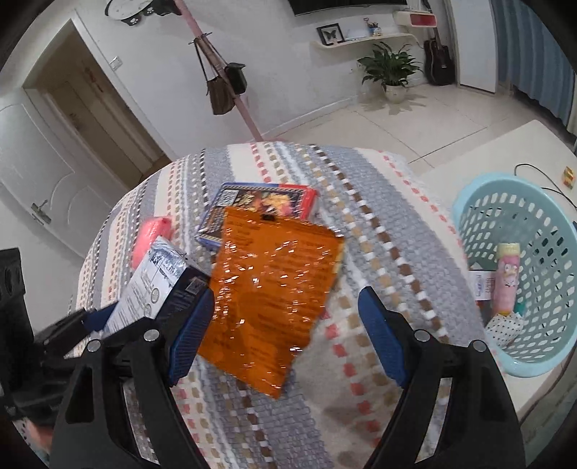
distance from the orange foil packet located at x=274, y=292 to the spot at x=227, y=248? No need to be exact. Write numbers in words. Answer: Forty-four millimetres.
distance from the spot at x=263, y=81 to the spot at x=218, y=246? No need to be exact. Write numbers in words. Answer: One thousand six hundred eighteen millimetres.
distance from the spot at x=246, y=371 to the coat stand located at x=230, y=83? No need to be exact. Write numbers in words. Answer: One thousand three hundred ninety-seven millimetres.
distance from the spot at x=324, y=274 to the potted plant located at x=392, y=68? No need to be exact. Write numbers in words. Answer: One thousand seven hundred eighty-seven millimetres.
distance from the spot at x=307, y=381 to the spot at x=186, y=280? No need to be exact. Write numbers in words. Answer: One hundred millimetres.
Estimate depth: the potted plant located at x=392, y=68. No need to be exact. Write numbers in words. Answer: One thousand one hundred sixty-one millimetres.
